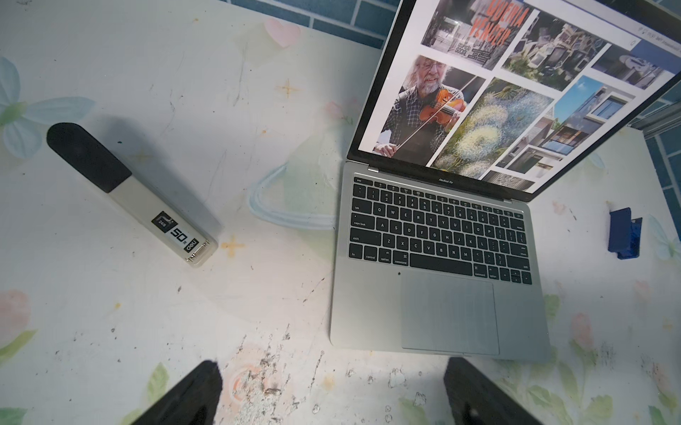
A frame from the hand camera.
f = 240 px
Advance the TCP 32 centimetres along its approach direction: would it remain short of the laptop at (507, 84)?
no
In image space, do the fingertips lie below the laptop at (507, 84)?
yes
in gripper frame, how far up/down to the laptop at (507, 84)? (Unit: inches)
3.9 inches up
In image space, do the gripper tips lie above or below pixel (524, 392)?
above
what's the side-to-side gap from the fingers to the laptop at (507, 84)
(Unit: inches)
6.9 inches to the right
